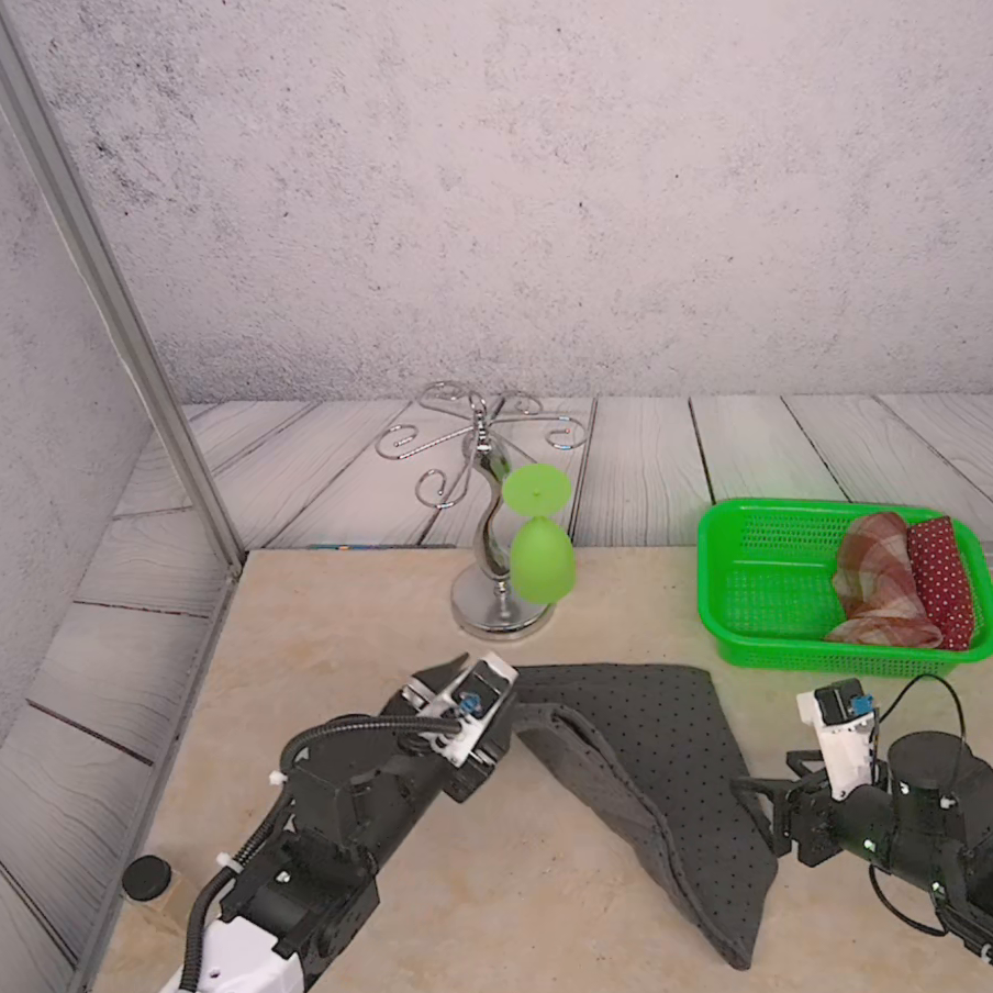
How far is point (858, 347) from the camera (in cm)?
102.8
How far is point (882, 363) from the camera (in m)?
1.047
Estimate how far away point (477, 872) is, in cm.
91.9
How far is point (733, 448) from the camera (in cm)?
114.3
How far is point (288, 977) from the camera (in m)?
0.516
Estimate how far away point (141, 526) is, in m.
1.034
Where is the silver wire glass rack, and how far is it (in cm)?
(486, 606), 116.7 cm
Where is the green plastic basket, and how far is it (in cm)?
(767, 568), 120.2 cm
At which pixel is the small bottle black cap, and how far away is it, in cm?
(146, 877), 81.1 cm
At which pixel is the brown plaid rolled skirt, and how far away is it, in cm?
(876, 580), 106.2 cm
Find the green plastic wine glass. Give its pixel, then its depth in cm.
(542, 566), 100.3 cm
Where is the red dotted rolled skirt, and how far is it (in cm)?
(939, 579), 107.1 cm
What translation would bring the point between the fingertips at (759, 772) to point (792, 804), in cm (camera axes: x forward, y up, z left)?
-9.4, -0.8, -0.7
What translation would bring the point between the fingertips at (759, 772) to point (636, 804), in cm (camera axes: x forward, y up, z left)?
1.9, -3.4, 11.3
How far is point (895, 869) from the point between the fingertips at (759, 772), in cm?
16.2
